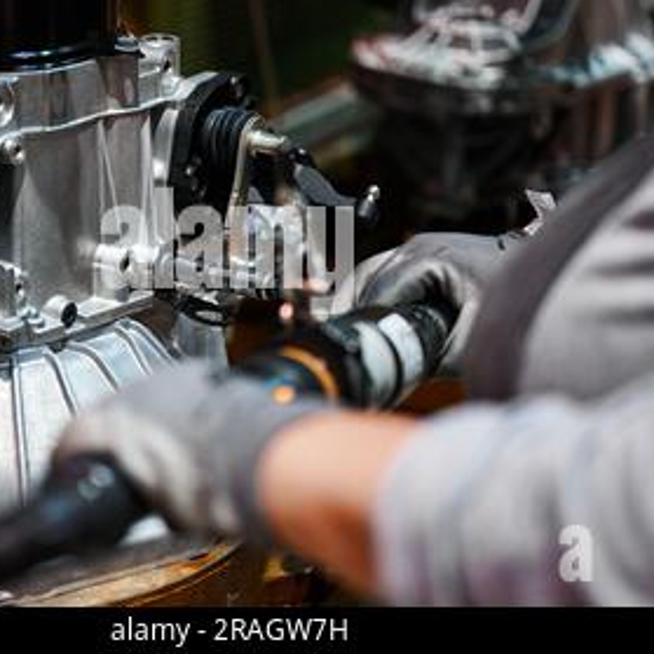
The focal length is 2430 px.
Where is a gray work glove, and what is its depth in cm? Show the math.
Location: (188, 446)
Edges: (73, 423), (259, 460)
Span in the image = √((259 − 73)² + (460 − 423)²) = 190 px
Actual span ≈ 10.4 cm
Distance from the camera = focal length × actual span ÷ span in the image = 2430 × 10.4 ÷ 190 = 133.0 cm
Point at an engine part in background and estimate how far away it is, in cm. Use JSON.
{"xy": [509, 69], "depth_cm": 279.1}
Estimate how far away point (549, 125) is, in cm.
287.4
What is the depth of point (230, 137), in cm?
186.0
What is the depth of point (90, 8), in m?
1.790
